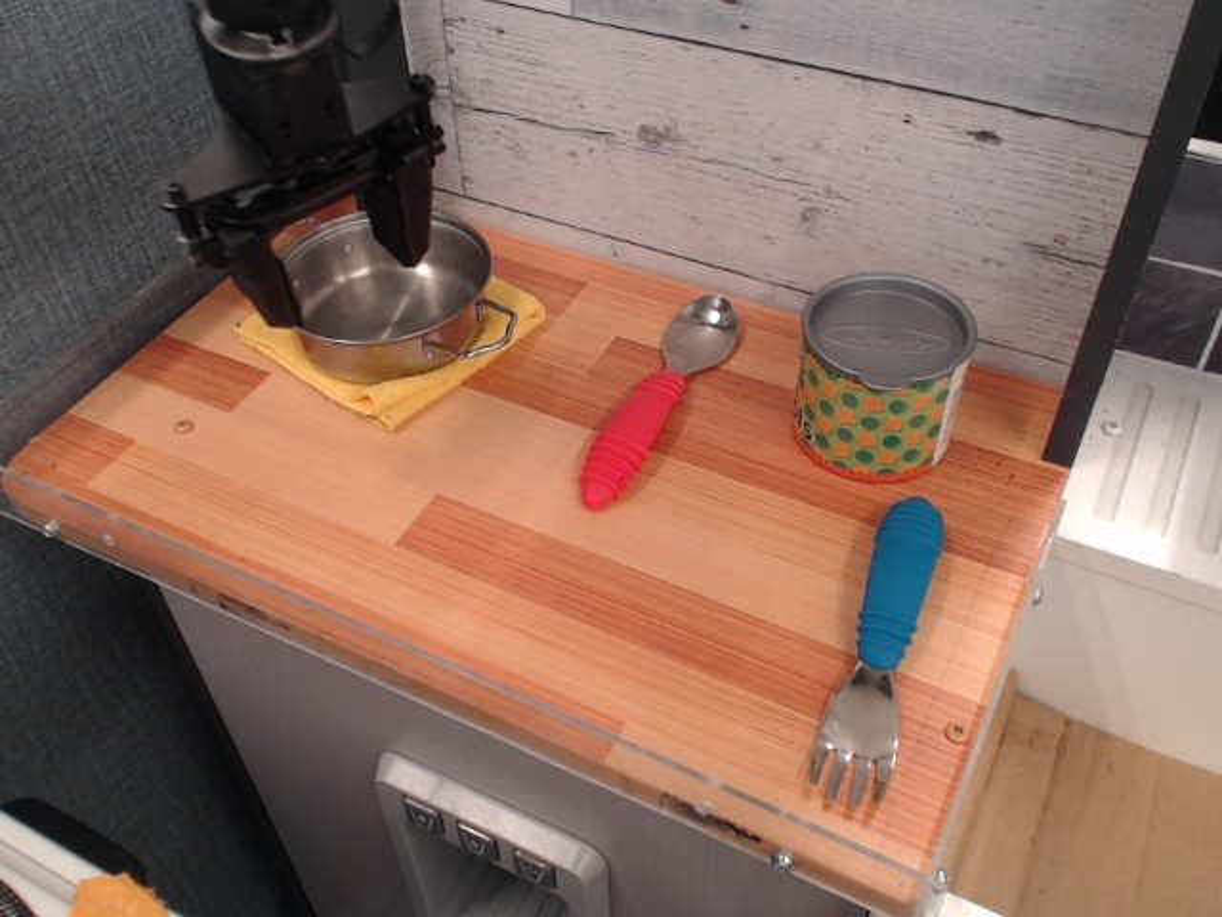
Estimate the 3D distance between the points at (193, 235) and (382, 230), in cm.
8.6
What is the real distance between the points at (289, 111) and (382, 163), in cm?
5.1
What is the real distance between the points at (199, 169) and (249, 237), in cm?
2.7
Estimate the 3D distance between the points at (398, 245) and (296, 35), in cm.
11.2
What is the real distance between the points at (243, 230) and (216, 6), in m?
0.072
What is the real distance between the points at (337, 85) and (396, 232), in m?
0.078
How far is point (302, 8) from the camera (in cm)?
34.4
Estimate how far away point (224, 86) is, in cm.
38.1
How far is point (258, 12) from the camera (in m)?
0.340
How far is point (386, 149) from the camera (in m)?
0.414
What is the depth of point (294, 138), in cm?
37.5
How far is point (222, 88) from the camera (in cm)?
38.4
